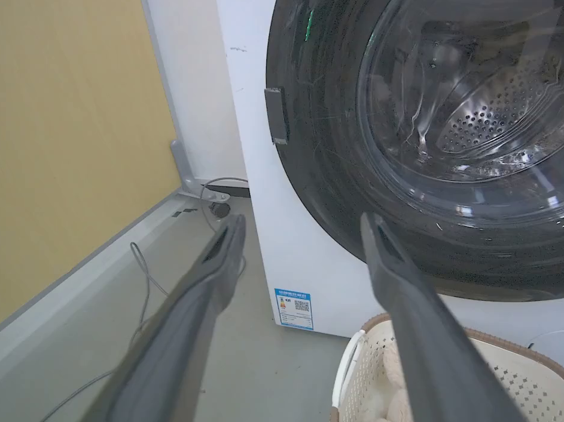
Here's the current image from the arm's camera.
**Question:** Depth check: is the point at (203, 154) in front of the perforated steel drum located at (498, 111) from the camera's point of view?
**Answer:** nope

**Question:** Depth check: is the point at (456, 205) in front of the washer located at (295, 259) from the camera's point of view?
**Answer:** yep

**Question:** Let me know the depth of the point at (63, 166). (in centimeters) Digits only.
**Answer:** 74.4

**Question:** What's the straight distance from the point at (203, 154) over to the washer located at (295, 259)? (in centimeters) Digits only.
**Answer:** 76.7

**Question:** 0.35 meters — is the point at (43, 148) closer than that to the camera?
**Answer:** nope

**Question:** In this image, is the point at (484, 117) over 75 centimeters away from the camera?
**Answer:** nope

